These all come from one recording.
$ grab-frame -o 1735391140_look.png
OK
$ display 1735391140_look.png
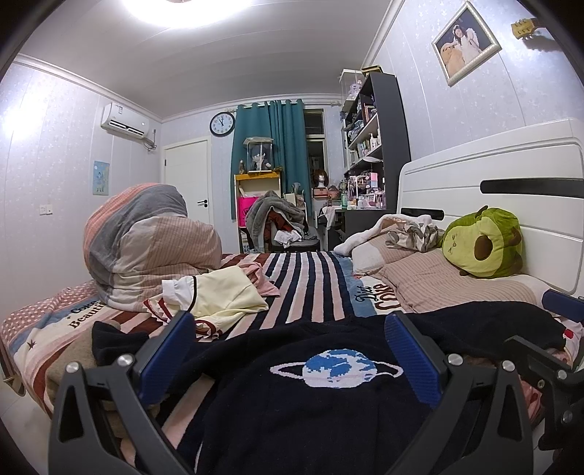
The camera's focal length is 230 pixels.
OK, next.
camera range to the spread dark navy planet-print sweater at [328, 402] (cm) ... 28
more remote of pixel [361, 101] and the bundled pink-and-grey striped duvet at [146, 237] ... pixel [361, 101]
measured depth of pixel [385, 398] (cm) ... 27
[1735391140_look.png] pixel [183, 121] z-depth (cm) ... 298
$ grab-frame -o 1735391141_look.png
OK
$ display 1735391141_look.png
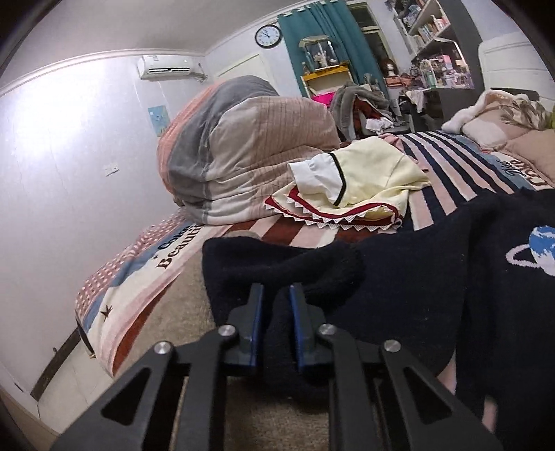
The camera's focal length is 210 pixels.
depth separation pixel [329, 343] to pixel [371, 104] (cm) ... 145
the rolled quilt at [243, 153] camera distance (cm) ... 54
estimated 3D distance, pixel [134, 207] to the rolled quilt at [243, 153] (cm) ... 174
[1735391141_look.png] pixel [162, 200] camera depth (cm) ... 203
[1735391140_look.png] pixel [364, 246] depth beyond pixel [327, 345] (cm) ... 72
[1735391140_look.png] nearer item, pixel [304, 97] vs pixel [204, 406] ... pixel [204, 406]
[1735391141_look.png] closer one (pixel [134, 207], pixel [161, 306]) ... pixel [161, 306]
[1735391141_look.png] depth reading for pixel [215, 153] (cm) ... 57
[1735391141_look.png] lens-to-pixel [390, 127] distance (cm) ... 153
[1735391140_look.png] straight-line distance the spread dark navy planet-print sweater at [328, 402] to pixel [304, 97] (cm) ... 359
